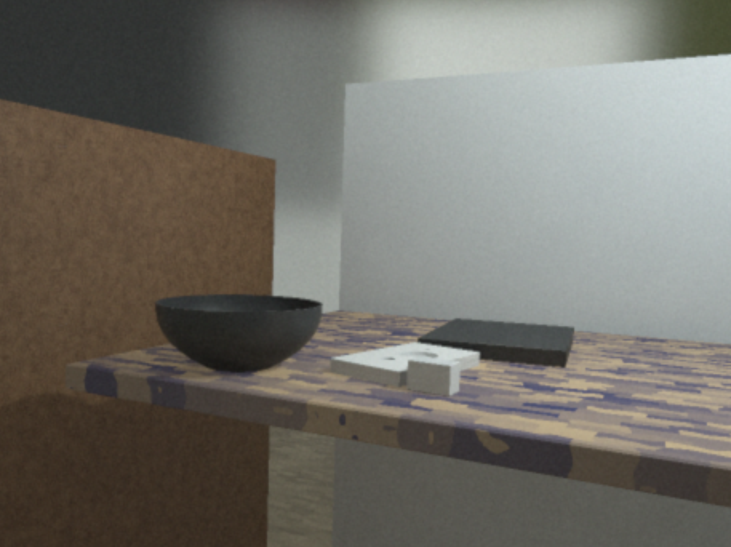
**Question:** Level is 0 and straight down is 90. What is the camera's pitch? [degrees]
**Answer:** 3°

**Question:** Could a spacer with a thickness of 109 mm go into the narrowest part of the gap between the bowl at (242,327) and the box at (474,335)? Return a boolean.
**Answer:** true

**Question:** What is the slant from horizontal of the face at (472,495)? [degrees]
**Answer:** 90°

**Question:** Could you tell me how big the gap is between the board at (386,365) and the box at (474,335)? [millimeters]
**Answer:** 7 mm

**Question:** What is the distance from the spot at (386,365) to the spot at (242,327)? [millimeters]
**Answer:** 161 mm

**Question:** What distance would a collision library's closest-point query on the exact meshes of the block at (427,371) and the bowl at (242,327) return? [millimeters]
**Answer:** 121 mm

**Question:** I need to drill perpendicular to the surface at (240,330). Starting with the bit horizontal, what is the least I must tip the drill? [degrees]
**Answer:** 14°

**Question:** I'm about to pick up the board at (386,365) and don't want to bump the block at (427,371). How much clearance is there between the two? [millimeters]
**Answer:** 8 mm

